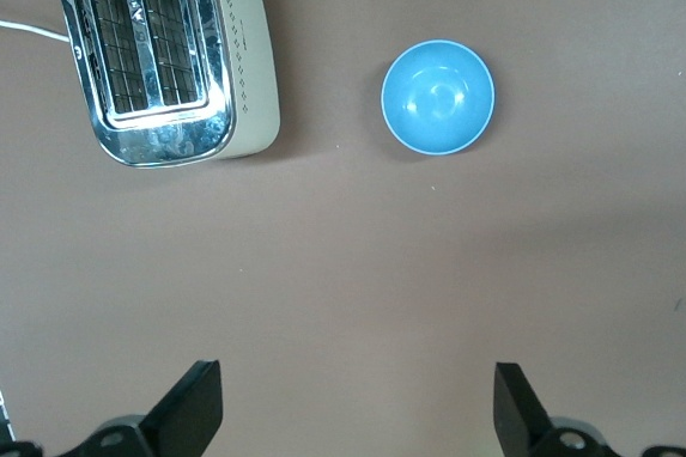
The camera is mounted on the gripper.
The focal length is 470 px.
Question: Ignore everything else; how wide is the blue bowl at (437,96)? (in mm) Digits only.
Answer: 138

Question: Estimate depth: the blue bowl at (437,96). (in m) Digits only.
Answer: 0.589

